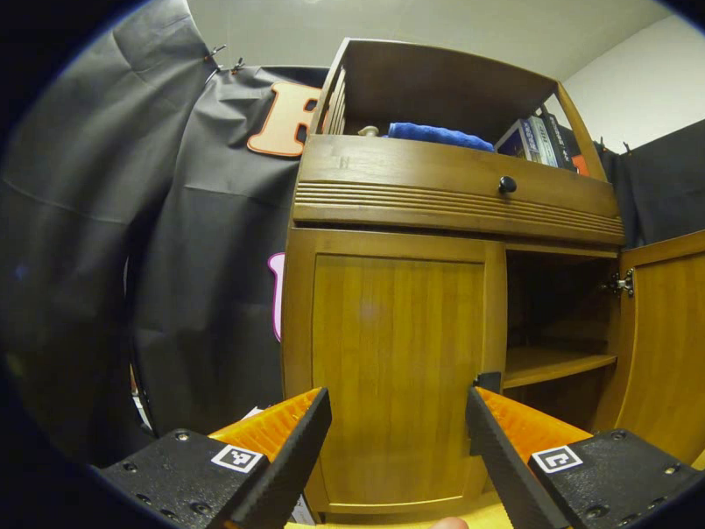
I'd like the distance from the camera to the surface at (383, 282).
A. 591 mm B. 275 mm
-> B. 275 mm
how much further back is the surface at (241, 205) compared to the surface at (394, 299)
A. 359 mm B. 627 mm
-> A. 359 mm
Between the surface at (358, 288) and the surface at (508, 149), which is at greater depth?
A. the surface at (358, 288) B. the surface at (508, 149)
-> B. the surface at (508, 149)
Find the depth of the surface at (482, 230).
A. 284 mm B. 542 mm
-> A. 284 mm
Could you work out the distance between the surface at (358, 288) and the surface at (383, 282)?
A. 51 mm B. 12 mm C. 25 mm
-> C. 25 mm
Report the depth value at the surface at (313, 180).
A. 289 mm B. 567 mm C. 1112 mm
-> A. 289 mm
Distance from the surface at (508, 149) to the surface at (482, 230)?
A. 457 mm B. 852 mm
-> A. 457 mm
